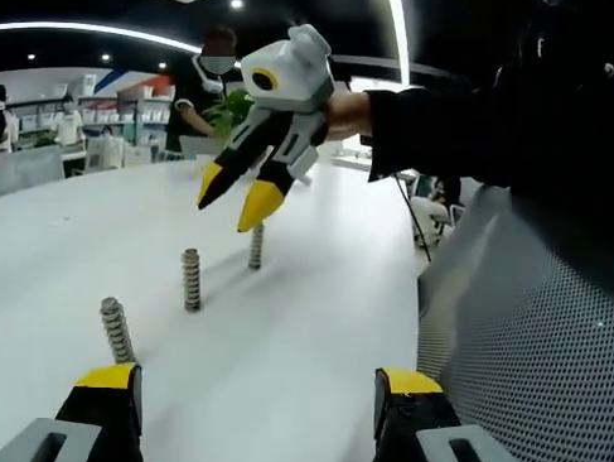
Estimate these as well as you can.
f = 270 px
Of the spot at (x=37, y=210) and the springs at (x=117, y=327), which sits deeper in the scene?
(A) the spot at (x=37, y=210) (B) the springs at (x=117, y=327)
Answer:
A
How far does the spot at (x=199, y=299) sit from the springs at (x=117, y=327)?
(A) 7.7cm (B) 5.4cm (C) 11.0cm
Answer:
C
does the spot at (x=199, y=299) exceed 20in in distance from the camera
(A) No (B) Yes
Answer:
A
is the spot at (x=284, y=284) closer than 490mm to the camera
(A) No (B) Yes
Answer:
B
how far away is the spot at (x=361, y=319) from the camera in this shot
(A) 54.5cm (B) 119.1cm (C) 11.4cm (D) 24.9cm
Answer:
D
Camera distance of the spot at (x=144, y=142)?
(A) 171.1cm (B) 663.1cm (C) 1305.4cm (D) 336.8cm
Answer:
D
